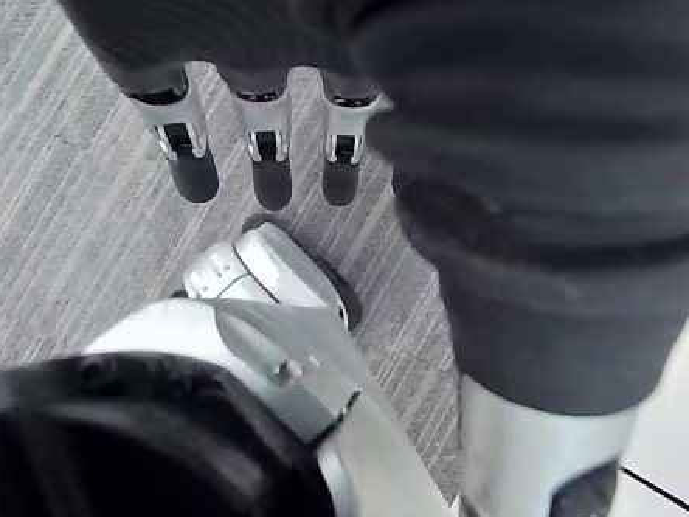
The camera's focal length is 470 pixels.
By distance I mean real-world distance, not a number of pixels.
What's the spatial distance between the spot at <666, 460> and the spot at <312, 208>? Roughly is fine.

45 centimetres

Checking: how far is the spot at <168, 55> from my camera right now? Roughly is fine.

9 centimetres

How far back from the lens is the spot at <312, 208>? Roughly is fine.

62 centimetres

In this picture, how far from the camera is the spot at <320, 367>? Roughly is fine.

11 centimetres

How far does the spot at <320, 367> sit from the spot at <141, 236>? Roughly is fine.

60 centimetres

